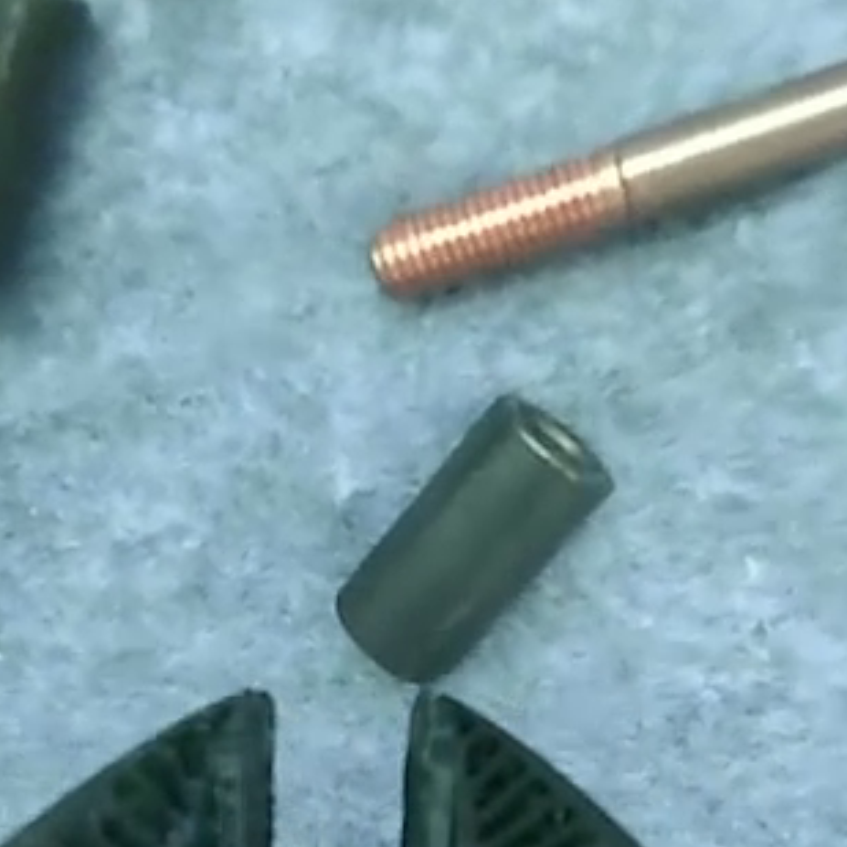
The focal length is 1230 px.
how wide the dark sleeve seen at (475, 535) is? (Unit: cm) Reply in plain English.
1.7 centimetres, roughly.

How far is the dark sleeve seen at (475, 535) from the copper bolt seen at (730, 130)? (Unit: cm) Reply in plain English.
They're about 5.3 centimetres apart.

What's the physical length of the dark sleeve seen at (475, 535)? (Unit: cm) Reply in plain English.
It's 3.8 centimetres long.

